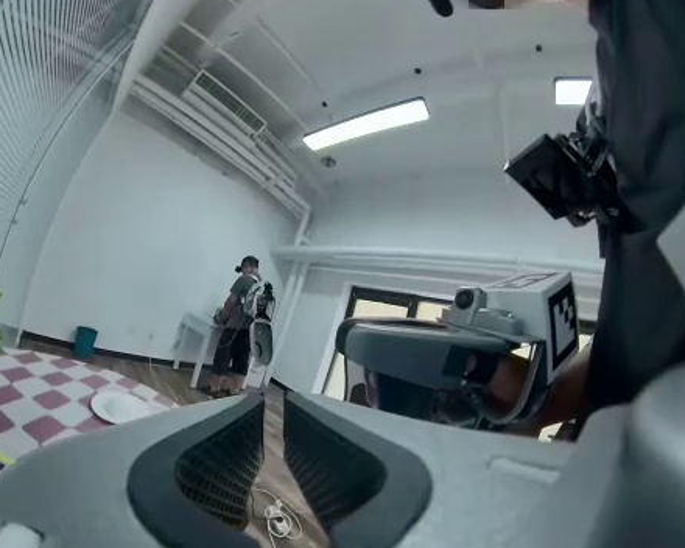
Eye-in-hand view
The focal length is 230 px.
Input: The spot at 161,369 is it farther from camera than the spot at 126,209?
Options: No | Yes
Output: Yes
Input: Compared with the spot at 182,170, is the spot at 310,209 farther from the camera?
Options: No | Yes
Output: Yes
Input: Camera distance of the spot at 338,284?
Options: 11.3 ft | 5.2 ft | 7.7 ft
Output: 11.3 ft
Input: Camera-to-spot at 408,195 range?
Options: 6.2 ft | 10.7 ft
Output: 10.7 ft
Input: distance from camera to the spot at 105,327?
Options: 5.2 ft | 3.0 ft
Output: 5.2 ft
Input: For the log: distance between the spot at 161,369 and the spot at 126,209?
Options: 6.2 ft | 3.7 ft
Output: 6.2 ft
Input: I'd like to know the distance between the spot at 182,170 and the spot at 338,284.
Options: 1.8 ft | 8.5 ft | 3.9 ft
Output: 8.5 ft
